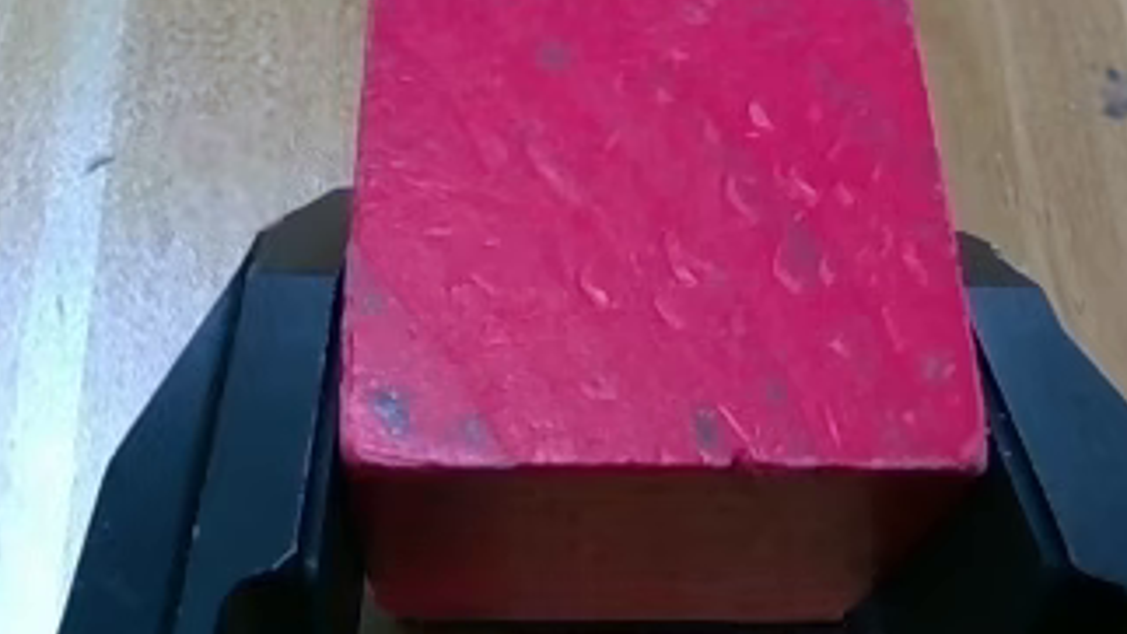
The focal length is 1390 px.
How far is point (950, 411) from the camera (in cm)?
8.9
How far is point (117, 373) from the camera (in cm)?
13.8
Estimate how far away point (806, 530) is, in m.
0.097
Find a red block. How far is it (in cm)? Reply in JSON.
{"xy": [659, 348], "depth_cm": 9.0}
